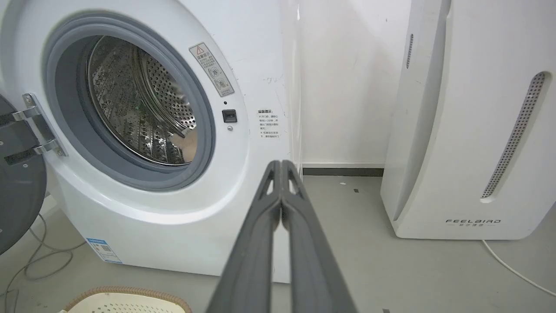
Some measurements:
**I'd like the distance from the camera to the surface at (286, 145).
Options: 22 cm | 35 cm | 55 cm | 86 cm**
35 cm

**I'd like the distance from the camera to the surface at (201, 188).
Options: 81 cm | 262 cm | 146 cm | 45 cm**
45 cm

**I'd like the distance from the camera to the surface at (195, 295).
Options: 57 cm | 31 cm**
57 cm

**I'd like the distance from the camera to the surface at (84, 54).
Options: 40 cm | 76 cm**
40 cm

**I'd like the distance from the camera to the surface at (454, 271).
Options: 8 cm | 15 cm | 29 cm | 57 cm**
57 cm

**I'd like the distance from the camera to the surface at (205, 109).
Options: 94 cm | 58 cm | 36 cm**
36 cm

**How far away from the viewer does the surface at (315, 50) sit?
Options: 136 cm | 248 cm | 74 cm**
74 cm

